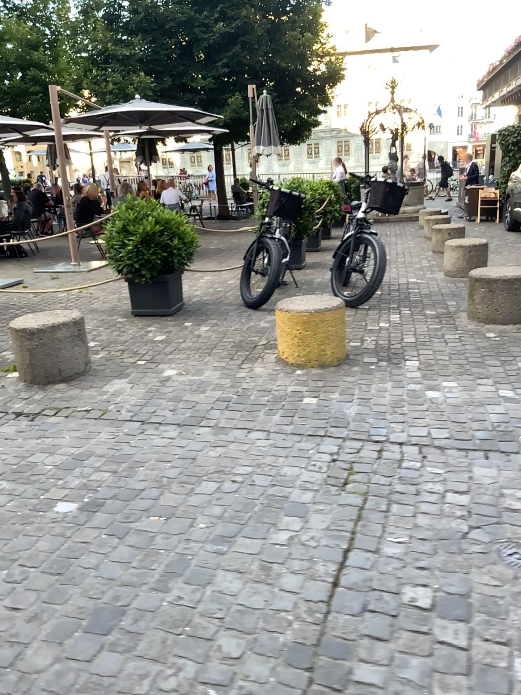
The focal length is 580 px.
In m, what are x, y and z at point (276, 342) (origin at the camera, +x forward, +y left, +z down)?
(4.03, -0.12, 0.02)

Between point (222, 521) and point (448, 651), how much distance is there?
0.96 m

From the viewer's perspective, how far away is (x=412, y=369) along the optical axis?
3895 mm

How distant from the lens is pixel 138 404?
355cm

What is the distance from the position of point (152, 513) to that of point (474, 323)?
3414mm

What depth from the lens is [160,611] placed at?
179 centimetres

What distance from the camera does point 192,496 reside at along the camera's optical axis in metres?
2.46

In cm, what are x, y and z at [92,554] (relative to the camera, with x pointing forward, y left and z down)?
(209, 60, 77)

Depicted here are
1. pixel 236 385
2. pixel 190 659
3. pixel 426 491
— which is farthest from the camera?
pixel 236 385

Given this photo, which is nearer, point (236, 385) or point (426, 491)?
point (426, 491)

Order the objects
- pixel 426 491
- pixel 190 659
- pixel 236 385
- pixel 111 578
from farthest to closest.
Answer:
pixel 236 385 → pixel 426 491 → pixel 111 578 → pixel 190 659

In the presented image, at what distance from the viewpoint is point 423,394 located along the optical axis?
349cm

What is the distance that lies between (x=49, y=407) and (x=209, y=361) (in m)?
1.19

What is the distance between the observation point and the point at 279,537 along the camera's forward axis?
7.04 ft

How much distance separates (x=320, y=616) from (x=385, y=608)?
201 mm

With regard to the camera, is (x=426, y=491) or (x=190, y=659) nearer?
(x=190, y=659)

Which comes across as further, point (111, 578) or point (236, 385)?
point (236, 385)

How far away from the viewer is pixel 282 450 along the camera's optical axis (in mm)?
2863

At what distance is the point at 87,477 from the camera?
8.73ft

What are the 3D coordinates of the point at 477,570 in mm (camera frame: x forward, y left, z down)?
(1915, -722, 761)

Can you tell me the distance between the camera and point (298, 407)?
134 inches

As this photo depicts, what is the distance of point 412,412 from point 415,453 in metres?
0.51

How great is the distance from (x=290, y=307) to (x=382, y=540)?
2175 mm
